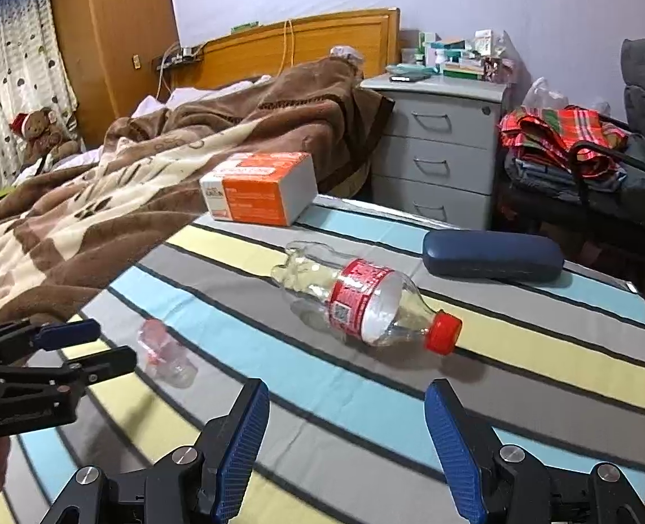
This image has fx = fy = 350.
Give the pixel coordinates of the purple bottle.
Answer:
I'd need a view that shows the purple bottle, and this one doesn't.
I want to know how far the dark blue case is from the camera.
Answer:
30.4 cm
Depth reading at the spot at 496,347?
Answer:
24.9 cm
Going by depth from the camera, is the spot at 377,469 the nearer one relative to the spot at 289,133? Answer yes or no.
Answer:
Yes
